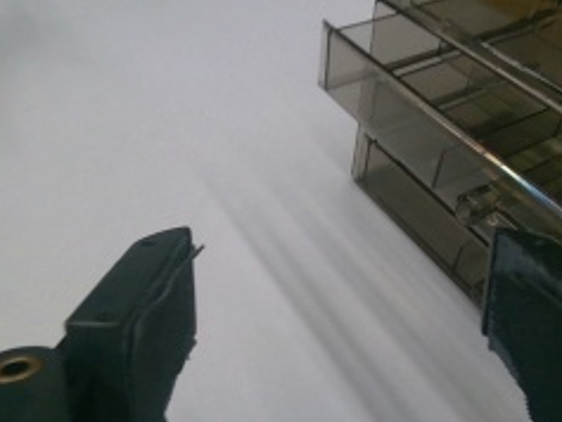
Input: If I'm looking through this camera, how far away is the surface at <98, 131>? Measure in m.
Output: I'd estimate 0.328 m.
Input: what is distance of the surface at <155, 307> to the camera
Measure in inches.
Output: That's 3.0 in.
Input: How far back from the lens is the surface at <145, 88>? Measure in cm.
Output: The camera is 36.2 cm from the surface at <145, 88>.
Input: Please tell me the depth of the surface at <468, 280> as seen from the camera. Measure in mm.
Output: That's 236 mm.
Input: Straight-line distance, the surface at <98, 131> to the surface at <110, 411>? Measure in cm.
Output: My estimate is 28.4 cm.
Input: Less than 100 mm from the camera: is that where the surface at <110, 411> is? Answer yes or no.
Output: yes
